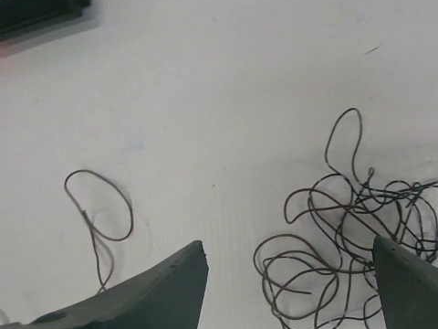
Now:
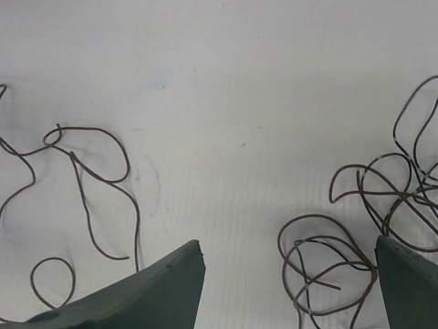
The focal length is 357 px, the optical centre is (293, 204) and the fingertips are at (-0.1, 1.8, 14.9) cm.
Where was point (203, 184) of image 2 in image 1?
[186, 223]
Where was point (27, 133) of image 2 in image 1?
[43, 200]
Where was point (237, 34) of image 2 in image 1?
[193, 93]
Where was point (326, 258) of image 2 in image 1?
[295, 269]
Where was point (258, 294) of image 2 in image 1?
[245, 309]
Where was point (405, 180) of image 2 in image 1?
[347, 194]
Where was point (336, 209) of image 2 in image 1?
[295, 228]
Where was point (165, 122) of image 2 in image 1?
[148, 176]
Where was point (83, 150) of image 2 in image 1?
[93, 205]
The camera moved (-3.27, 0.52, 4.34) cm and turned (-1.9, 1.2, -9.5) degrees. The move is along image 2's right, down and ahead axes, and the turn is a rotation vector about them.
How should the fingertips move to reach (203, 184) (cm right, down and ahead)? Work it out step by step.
In image 1: (186, 223)
Lens distortion: small
Without the rotation = (186, 223) rotated by (1.9, -1.2, 9.5) degrees = (177, 193)
Disparity in x = 177 − 203 = -26 px
Pixels from centre = 177 − 293 = -116 px
Depth = (focal length × move right − pixels from centre × move ahead) / disparity = (357 × (-3.27) − (-116) × 4.34) / (-26) = (-1167.39 − (-503.44)) / (-26) = -663.95 / (-26) = 25.5 cm
Right of the camera = (x − centre x) × depth / focal length = (203 − 293) × 25.5 / 357 = -6.4 cm
Down from the camera = (y − centre y) × depth / focal length = (184 − 204) × 25.5 / 357 = -1.4 cm
From the fingertips = (right, down, depth) − fingertips = (-6.4, -1.4, 25.5) − (-0.1, 1.8, 14.9) = (-6.3, -3.2, 10.6) cm
Between the fingers? no
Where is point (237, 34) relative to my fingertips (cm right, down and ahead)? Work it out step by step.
In image 1: (193, 93)
Lens distortion: small
Without the rotation = (193, 93) rotated by (1.9, -1.2, 9.5) degrees = (205, 63)
Disparity in x = 205 − 237 = -32 px
Pixels from centre = 205 − 293 = -88 px
Depth = (focal length × move right − pixels from centre × move ahead) / disparity = (357 × (-3.27) − (-88) × 4.34) / (-32) = (-1167.39 − (-381.92)) / (-32) = -785.47 / (-32) = 24.5 cm
Right of the camera = (x − centre x) × depth / focal length = (237 − 293) × 24.5 / 357 = -3.8 cm
Down from the camera = (y − centre y) × depth / focal length = (34 − 204) × 24.5 / 357 = -11.7 cm
From the fingertips = (right, down, depth) − fingertips = (-3.8, -11.7, 24.5) − (-0.1, 1.8, 14.9) = (-3.7, -13.5, 9.6) cm
Between the fingers? no
